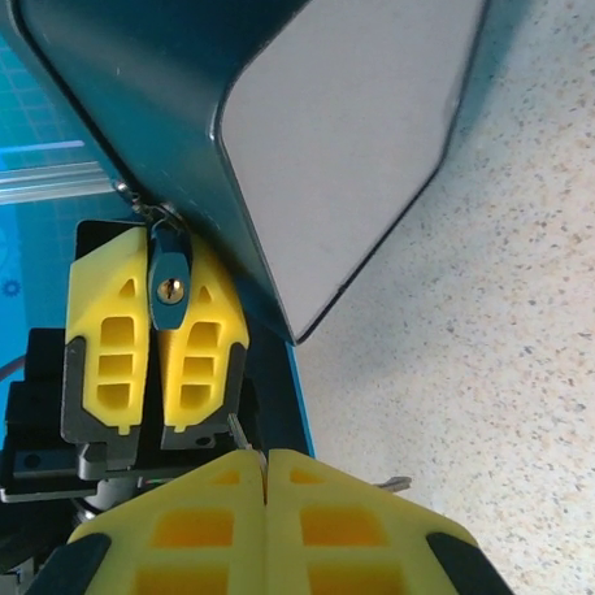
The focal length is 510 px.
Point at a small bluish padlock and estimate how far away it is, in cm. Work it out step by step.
Pixel: (169, 264)
Edges: (148, 275), (189, 275)
Span in pixels = 189 − 148 = 41 px
Physical span ≈ 1.2 cm
Depth = focal length × physical span / span in pixels = 510 × 1.2 / 41 = 14.9 cm
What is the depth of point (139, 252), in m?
0.153
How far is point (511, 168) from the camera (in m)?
0.257
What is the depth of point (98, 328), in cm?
15.6
